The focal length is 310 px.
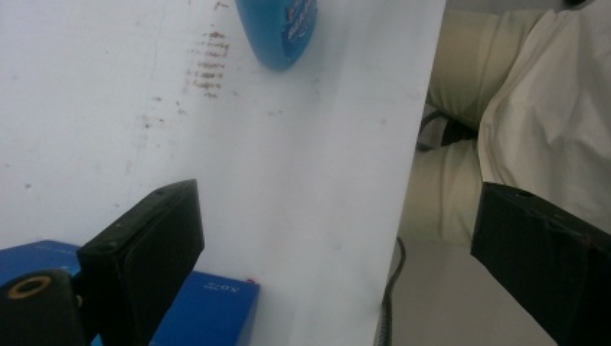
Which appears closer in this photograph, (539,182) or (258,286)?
(258,286)

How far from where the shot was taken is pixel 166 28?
1.120 feet

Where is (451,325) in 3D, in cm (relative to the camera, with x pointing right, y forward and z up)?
(48.0, 102.2, -49.9)

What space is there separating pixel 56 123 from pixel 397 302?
1.006 meters

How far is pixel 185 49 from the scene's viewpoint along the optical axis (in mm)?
341

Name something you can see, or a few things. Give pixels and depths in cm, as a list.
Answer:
- bottle (278, 28): 24.3 cm
- blue box (205, 306): 28.0 cm

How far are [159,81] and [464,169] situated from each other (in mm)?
426

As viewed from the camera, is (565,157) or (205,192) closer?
(205,192)

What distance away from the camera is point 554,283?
6.7cm

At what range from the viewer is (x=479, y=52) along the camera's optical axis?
1.489 ft

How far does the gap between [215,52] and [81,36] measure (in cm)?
15.0

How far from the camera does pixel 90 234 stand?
344 mm

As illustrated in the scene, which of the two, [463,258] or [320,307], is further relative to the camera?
[463,258]

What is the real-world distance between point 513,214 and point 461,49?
466mm

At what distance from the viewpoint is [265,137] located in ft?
1.118

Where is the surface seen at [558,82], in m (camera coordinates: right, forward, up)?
(0.326, 0.400, 0.117)

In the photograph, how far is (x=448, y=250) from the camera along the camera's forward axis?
3.342 feet

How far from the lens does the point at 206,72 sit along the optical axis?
13.43 inches
